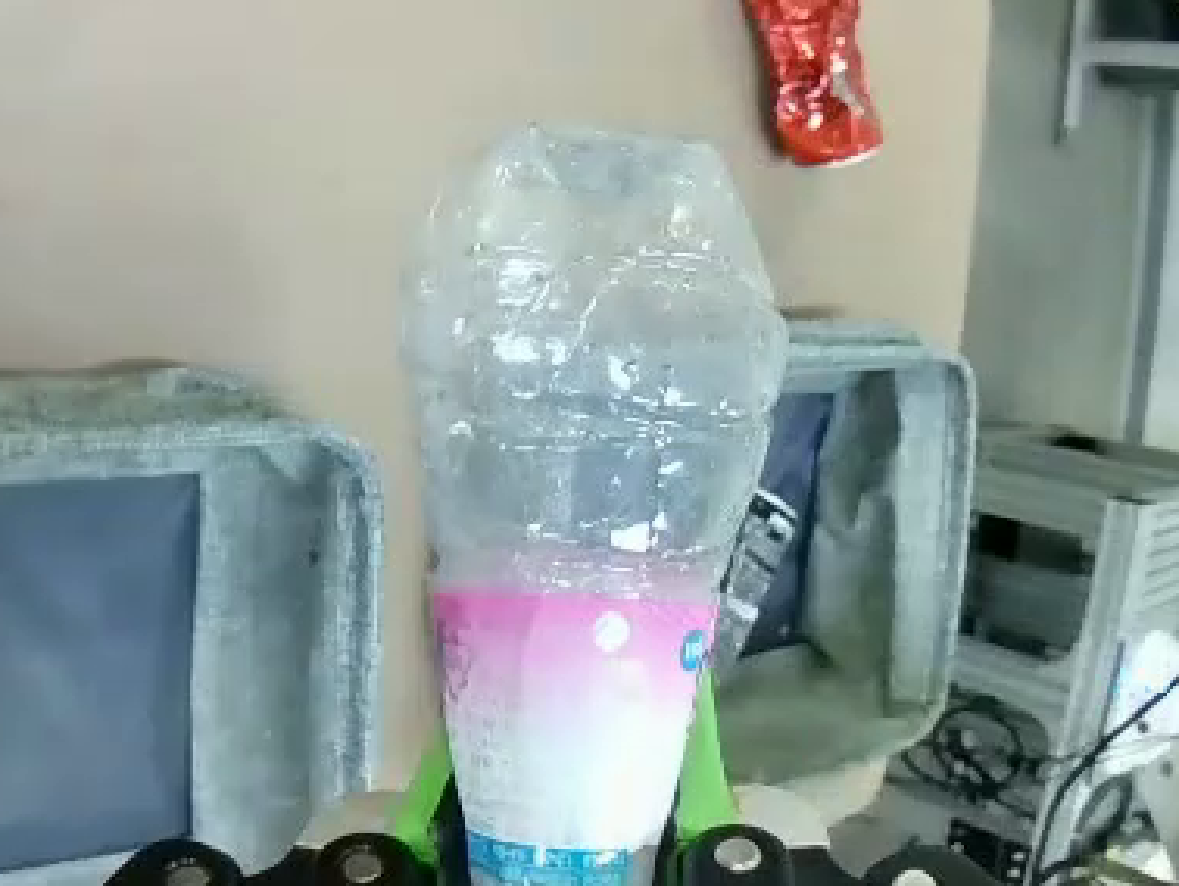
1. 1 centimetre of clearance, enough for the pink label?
No.
